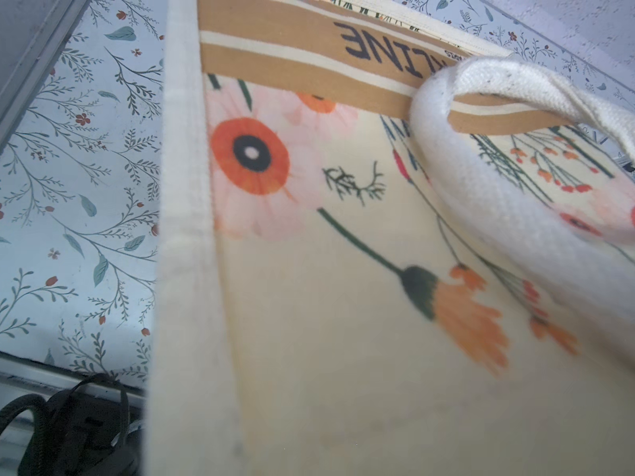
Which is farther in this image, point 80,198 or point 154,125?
point 154,125

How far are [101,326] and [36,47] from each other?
328mm

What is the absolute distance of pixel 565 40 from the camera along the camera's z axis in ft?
1.81

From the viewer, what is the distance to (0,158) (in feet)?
0.79

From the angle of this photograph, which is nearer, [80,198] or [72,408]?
[72,408]

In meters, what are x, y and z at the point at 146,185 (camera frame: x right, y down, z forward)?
(-0.194, -0.055, 0.283)

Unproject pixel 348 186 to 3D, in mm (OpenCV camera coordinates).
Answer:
(8, -14, 78)

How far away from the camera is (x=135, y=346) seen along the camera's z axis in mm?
257

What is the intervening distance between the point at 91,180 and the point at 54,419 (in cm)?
21.8

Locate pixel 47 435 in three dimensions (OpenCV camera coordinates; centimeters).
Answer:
(-23.7, 16.3, 21.1)

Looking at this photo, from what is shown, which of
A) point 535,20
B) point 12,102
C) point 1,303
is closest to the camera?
point 1,303

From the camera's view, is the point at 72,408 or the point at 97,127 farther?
the point at 97,127

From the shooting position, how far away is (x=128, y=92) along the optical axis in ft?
0.96

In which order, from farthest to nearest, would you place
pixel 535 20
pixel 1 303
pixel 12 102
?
pixel 535 20
pixel 12 102
pixel 1 303

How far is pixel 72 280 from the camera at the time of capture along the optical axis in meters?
0.25

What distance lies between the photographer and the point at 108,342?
0.25 metres

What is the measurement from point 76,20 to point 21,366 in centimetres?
36.4

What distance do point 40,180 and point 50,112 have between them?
7.4 centimetres

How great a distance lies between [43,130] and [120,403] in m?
0.28

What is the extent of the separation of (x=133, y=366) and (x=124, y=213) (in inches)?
5.94

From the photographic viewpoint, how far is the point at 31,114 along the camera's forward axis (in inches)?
10.09

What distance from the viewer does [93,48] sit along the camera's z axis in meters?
0.29

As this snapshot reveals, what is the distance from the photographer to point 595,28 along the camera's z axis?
55.6cm
